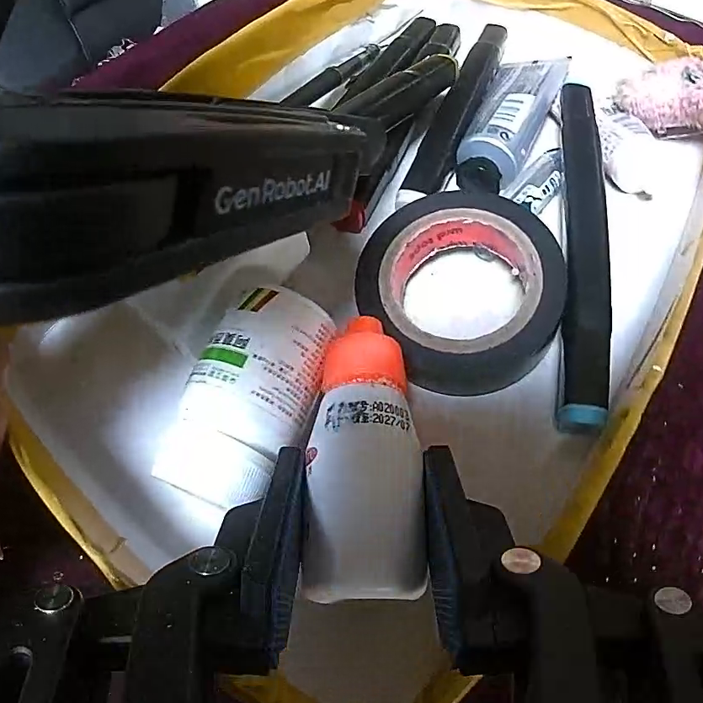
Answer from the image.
The real-world width of the small white bottle at pixel (364,464) is close to 1 inch.
From the lens, the orange cap at pixel (360,354) is about 5 inches away.
The small white bottle at pixel (364,464) lies at roughly 4 inches from the camera.
